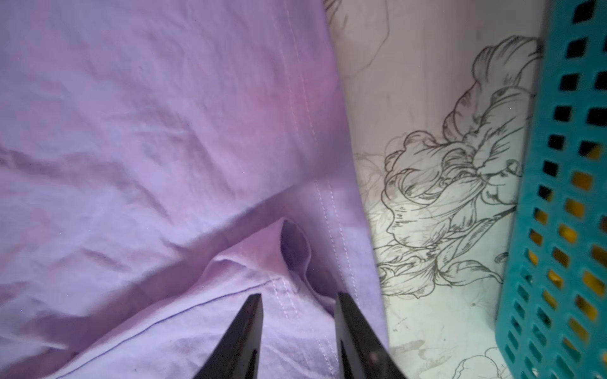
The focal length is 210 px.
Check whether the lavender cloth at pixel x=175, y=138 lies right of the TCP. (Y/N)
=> N.
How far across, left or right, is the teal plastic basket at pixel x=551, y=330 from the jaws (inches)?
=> right 4.5
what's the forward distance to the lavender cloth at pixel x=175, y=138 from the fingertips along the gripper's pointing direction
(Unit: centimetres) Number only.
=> 4.1
